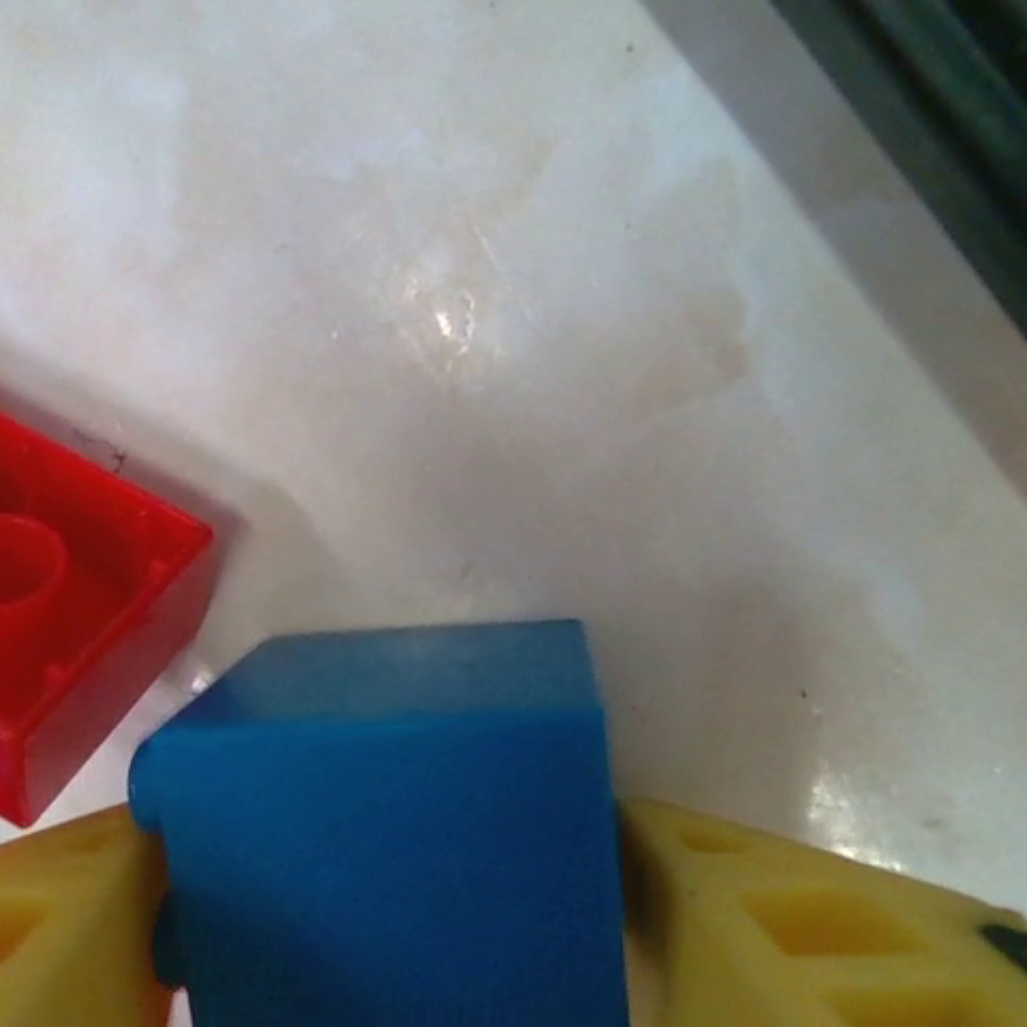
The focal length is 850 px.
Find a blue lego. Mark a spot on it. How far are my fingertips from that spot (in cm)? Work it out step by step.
Where the fingertips would meet: at (397, 840), depth ≈ 9.3 cm
Blue lego: at (379, 803), depth ≈ 7.2 cm
Ahead = object depth − fingertip depth = 7.2 − 9.3 = -2.1 cm
Right of the fingertips ≈ -0.2 cm
Down from the fingertips ≈ -1.1 cm
Total distance = √(ahead² + right² + down²) = √((-2.1)² + (-0.2)² + (-1.1)²) = 2.4 cm
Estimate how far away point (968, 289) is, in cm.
8.5
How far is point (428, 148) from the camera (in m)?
0.094
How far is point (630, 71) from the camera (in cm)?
8.9
